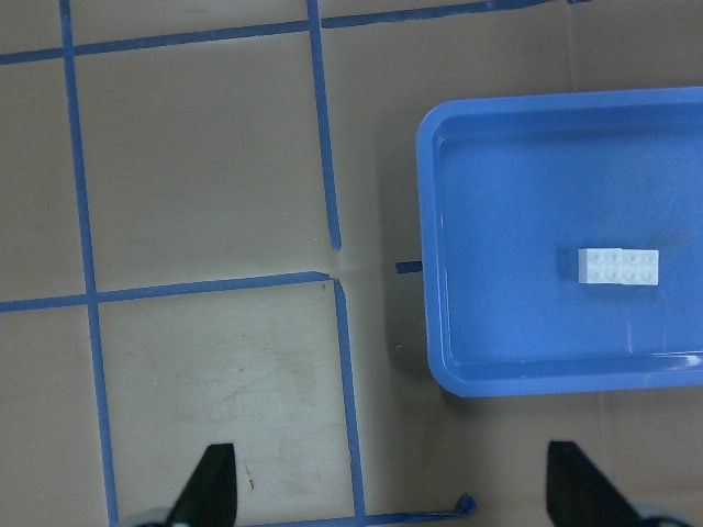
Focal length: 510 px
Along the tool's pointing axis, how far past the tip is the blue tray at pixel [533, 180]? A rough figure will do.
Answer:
Roughly 0.34 m ahead of the tips.
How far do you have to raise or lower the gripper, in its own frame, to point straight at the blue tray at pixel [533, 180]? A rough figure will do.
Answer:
It's 0.10 m up.
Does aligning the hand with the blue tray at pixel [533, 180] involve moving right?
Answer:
Yes.
